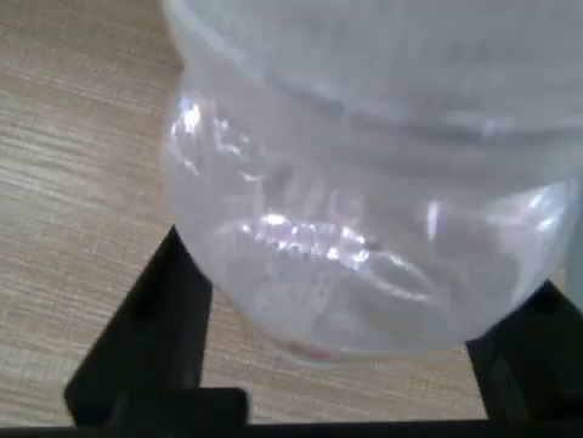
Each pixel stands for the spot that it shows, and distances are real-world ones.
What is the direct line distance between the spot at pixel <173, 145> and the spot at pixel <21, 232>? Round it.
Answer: 0.08 m
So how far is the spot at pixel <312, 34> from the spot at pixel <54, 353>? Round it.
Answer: 0.21 m
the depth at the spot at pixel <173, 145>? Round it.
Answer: 0.21 m
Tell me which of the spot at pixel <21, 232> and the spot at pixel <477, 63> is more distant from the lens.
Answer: the spot at pixel <477, 63>
